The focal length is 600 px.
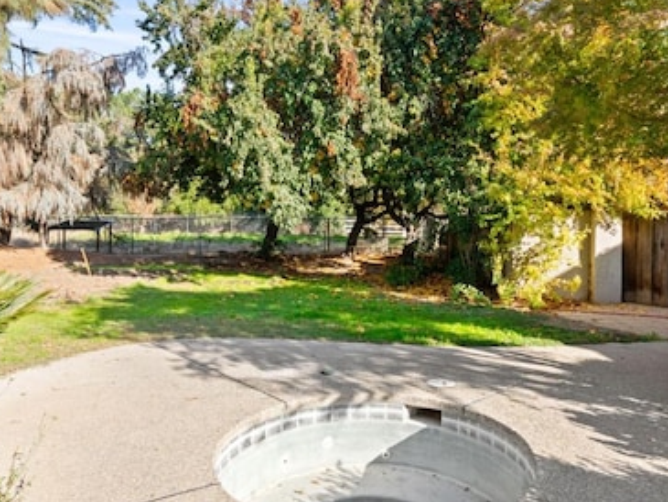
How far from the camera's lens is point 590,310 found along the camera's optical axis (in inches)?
437

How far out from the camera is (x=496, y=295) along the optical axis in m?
12.2

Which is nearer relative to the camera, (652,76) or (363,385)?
(652,76)

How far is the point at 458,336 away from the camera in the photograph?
27.2ft

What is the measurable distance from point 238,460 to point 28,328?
531 cm

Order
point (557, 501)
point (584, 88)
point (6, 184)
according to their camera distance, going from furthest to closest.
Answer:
point (6, 184) > point (584, 88) > point (557, 501)

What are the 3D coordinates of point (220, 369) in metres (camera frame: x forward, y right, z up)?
(6.48, -1.20, -1.25)

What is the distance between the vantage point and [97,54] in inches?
718

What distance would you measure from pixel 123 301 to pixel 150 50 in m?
6.92

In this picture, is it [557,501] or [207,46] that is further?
[207,46]

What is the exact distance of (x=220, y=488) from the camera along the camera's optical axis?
3.80 m

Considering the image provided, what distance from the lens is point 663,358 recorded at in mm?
7022

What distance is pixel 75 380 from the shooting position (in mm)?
6154

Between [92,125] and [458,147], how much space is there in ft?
36.6

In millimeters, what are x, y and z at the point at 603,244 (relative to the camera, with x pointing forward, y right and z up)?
(11906, 5446, 139)

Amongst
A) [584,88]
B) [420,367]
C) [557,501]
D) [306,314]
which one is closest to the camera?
[557,501]

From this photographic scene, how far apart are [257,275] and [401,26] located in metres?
7.01

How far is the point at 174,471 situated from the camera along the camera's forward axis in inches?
158

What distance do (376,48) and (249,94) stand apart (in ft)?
9.80

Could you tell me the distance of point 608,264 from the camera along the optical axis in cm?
1199

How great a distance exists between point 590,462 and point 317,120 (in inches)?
403

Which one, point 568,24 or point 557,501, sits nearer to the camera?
point 557,501

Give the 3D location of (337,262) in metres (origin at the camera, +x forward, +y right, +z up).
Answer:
(17.96, 0.13, -0.33)
